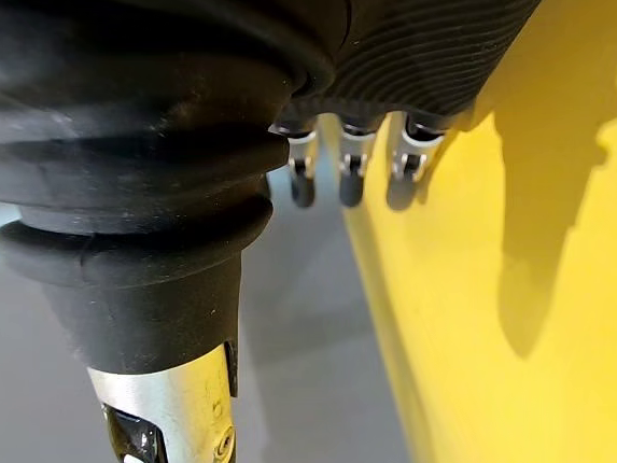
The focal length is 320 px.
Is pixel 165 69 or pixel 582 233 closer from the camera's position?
pixel 165 69

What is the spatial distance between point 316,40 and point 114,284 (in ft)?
0.18

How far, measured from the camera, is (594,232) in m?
0.09

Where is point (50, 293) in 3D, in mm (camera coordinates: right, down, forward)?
(-50, 12, 63)

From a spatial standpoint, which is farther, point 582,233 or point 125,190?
point 582,233

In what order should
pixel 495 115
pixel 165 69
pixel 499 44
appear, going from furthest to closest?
pixel 495 115, pixel 499 44, pixel 165 69

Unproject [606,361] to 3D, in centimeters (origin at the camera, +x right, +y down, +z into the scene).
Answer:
(9.2, 4.0, 9.9)

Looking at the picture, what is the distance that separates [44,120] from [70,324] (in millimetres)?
42

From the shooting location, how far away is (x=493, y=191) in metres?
0.13

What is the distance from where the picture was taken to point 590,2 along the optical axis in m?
0.08

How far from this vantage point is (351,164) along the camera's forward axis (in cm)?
15.8

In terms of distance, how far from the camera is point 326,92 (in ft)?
0.28

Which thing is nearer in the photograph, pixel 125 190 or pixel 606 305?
pixel 125 190

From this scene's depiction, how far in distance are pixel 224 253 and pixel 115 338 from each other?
0.03 metres

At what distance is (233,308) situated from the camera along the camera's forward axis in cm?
7.9

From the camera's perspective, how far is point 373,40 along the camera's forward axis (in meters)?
0.07

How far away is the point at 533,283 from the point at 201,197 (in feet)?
0.42

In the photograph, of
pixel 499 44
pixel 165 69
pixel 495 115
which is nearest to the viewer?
pixel 165 69

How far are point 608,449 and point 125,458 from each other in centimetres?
14.7

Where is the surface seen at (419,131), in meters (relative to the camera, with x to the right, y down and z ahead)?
(0.044, -0.039, 0.129)

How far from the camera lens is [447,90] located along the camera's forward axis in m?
0.09

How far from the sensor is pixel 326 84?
0.07 meters

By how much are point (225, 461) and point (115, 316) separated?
0.201ft
